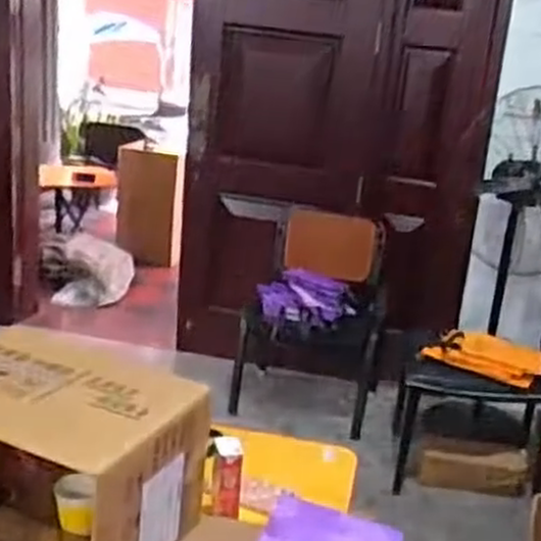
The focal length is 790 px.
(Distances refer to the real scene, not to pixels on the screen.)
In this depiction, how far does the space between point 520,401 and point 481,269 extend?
0.450 metres

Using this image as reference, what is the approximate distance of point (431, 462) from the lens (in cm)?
221.7

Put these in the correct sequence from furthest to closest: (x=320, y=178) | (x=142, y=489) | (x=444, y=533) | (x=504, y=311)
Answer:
(x=320, y=178), (x=504, y=311), (x=444, y=533), (x=142, y=489)

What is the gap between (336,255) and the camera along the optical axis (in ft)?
8.403

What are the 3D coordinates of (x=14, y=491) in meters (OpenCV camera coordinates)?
(-0.379, 0.328, 1.182)

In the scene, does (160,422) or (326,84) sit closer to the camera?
(160,422)

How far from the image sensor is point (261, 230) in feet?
8.587

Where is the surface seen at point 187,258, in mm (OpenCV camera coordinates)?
(-302, -42, 2892)

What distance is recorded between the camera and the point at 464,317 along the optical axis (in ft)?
8.290

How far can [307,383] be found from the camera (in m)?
2.561

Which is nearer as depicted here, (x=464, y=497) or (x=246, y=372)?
(x=464, y=497)

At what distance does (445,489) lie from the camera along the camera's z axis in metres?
2.157

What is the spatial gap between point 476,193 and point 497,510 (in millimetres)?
992

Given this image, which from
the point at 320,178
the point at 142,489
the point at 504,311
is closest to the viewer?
the point at 142,489

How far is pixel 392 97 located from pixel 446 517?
1348mm

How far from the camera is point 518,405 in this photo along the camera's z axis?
229.8cm

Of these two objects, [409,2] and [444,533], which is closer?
[444,533]

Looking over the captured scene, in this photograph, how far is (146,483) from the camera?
41.01 inches

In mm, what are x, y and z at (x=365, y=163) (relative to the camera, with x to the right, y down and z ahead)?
(323, -360, 2654)

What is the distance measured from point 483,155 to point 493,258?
0.342m

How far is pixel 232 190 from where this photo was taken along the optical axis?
276.3cm

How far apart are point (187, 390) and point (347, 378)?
1.429 metres

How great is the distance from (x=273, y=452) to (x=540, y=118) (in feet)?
4.476
